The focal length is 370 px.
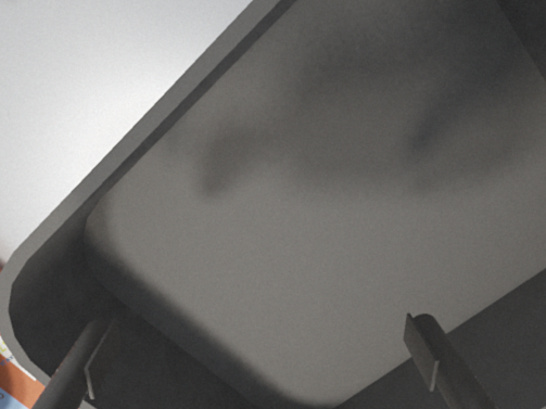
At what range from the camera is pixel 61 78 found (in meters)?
0.166

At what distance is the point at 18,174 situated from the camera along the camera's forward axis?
0.594 ft

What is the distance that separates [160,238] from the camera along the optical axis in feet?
0.628

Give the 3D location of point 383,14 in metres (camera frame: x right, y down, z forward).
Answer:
(0.047, -0.080, 0.157)

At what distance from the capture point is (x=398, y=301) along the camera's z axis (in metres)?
0.209

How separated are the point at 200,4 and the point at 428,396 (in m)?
0.222

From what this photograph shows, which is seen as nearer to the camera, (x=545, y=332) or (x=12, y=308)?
(x=12, y=308)

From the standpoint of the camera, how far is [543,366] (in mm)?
169

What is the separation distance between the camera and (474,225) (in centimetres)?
19.3

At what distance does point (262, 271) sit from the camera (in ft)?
0.656

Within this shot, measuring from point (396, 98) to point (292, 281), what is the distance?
0.350ft

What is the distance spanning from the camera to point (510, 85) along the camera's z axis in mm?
169

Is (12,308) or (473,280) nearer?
(12,308)

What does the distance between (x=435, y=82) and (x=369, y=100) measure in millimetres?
30

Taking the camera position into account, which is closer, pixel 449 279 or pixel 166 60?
pixel 166 60

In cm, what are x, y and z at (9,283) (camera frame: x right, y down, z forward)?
(-9.3, 2.8, 13.1)

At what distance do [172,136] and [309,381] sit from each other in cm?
16.7
